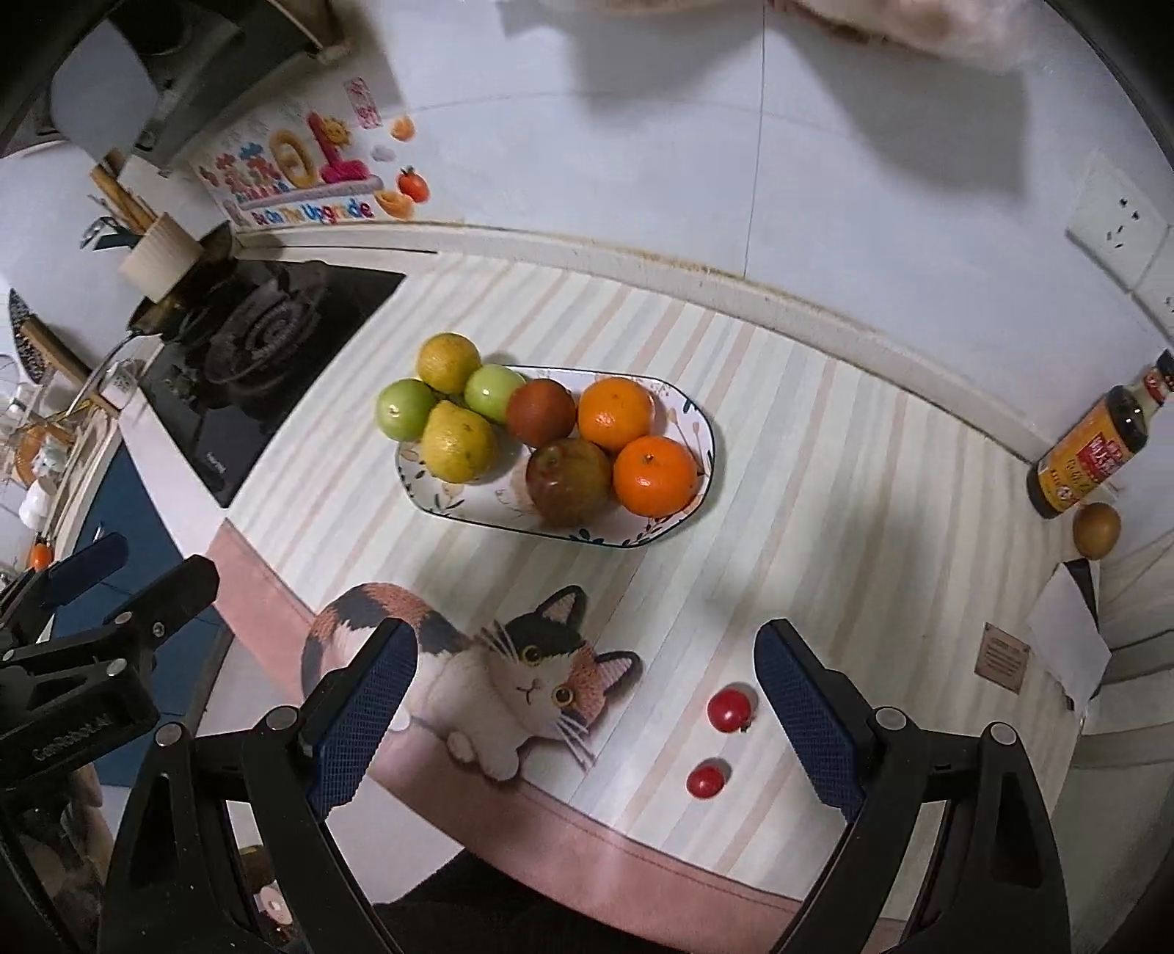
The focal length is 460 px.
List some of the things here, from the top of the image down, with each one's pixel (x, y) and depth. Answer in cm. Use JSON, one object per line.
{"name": "red cherry tomato", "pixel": [409, 183], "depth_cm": 46.3}
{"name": "green fruit", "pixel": [445, 362], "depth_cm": 36.0}
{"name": "black gas stove", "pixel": [235, 368], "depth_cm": 50.2}
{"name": "green fruit", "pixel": [489, 390], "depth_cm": 36.3}
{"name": "green fruit", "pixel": [403, 408], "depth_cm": 34.4}
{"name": "orange fruit", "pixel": [613, 412], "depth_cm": 33.7}
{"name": "reddish brown fruit", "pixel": [541, 412], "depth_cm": 33.1}
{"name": "green fruit", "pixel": [458, 445], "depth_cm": 33.6}
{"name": "orange fruit", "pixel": [654, 476], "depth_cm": 31.1}
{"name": "reddish brown fruit", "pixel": [569, 481], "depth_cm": 31.1}
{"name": "white patterned plate", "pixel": [500, 499], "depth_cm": 37.0}
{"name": "red cherry tomato", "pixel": [730, 709], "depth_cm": 26.8}
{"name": "red cherry tomato", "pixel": [706, 781], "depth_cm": 25.3}

